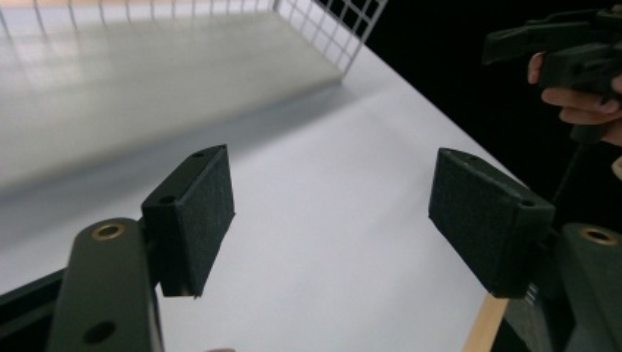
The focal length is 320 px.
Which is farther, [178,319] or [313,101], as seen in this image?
[313,101]

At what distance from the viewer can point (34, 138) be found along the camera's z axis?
0.230 meters

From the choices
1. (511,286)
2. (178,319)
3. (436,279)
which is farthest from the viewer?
(436,279)

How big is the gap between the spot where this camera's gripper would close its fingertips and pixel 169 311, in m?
0.160

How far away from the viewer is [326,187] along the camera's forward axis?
0.319 metres

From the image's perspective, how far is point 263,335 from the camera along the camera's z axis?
0.214m

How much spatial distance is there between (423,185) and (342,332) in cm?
21.2

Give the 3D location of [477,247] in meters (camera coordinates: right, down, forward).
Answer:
(0.045, 0.019, 0.085)

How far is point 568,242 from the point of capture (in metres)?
0.064

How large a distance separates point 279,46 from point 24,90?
0.280m

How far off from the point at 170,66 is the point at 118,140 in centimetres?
11.0

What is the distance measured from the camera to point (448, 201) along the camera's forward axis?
9.9 centimetres

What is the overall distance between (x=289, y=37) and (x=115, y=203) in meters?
0.335

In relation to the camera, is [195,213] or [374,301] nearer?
[195,213]

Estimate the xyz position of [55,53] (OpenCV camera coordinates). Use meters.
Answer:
(-0.228, -0.109, 0.281)

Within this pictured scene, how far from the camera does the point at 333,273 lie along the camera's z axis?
0.263 metres

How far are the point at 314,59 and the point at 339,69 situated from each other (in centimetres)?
4.0

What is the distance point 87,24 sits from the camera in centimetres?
31.5

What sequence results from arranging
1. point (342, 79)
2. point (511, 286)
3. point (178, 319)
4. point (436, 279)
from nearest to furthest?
point (511, 286) < point (178, 319) < point (436, 279) < point (342, 79)

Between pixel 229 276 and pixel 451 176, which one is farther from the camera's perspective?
pixel 229 276

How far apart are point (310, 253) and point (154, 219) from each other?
0.206m

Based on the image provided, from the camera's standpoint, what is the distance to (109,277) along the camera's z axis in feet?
0.184

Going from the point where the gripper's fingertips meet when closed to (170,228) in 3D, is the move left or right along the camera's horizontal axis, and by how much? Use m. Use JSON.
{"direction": "left", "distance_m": 0.037}

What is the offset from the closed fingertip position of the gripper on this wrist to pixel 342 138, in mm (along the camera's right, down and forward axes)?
(32, -40, 267)

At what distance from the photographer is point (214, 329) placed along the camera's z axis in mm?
205

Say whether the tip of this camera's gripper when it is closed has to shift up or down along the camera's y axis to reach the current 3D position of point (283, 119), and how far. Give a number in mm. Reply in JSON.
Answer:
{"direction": "up", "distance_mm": 58}

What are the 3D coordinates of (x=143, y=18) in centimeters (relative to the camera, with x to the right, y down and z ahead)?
(-18.7, -17.5, 35.0)
